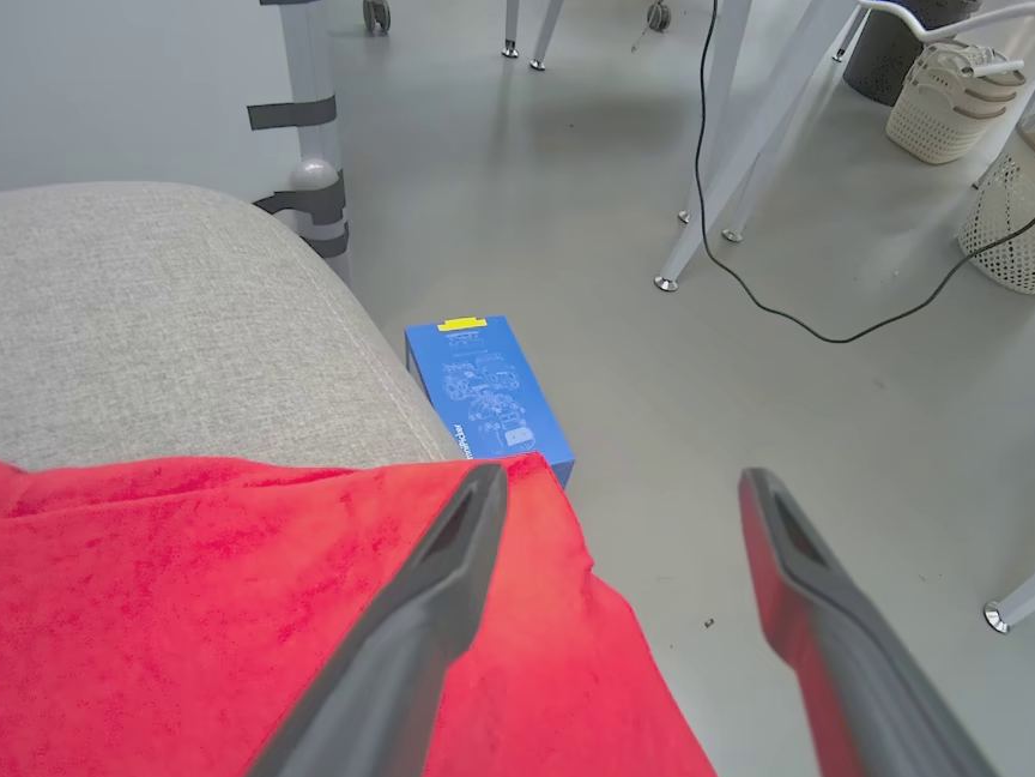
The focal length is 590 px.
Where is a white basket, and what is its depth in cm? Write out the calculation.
Position in the image: (934, 128)
Edges: (893, 109), (977, 139)
Span in the image = √((977 − 893)² + (139 − 109)²) = 89 px
Physical span ≈ 34.1 cm
Distance from the camera = focal length × physical span / span in the image = 590 × 34.1 / 89 = 226.1 cm
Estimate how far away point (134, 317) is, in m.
0.26
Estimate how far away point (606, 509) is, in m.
1.04
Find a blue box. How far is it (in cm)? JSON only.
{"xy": [466, 362], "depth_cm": 81.6}
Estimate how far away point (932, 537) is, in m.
1.17
